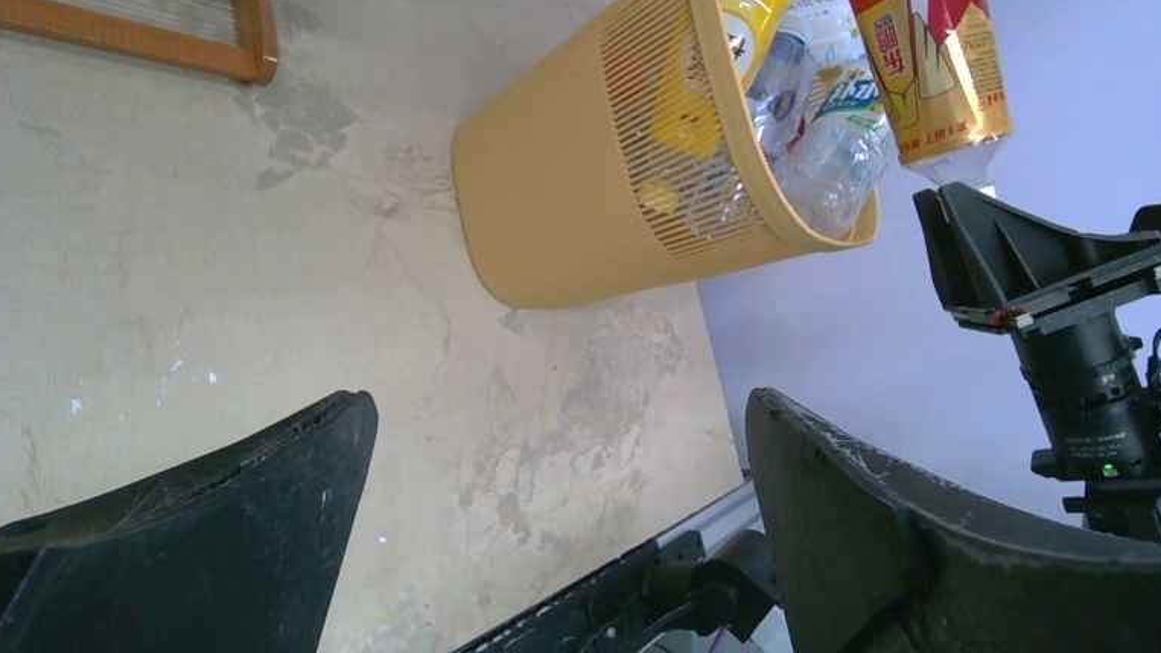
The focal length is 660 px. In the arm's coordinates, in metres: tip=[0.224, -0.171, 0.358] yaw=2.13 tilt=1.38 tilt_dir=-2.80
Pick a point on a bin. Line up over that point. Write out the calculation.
Bin: pixel (606, 215)
Spot straight below the gripper: (113, 515)
Offset right in the image ≈ 0.219 m
Offset up in the image ≈ 0.222 m
Image right, in the arm's axes = (cos(yaw), sin(yaw)) = (cos(2.13), sin(2.13)) = (-0.531, 0.848)
Image up, in the arm's axes = (-sin(yaw), cos(yaw)) = (-0.848, -0.531)
Move = offset right × image right + offset up × image up = 0.219 × (-0.531, 0.848) + 0.222 × (-0.848, -0.531) = (-0.305, 0.068) m
Goal = tip + move = (0.224, -0.171) + (-0.305, 0.068) = (-0.081, -0.103) m
Length of the move = √((-0.305)² + 0.068²) = 0.312 m
Lined up before moving (within 0.02 m)? 0.312 ≥ 0.02, so no
